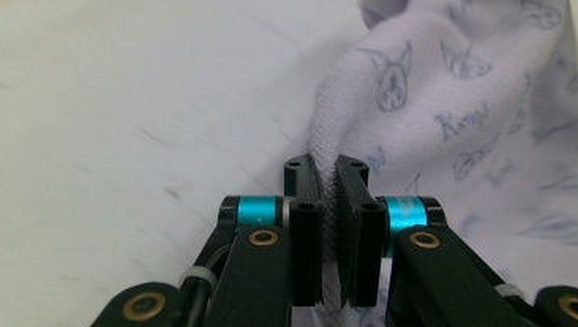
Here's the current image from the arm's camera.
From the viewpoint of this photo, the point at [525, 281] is 17.5 cm away.
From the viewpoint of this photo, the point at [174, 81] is 25.0 cm away.
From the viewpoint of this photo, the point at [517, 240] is 18.6 cm away.
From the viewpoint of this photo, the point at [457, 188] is 18.6 cm away.
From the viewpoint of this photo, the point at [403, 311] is 7.3 cm away.
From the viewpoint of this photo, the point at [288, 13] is 31.4 cm away.
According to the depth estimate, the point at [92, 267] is 17.0 cm from the camera.
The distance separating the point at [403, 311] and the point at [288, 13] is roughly 29.6 cm.
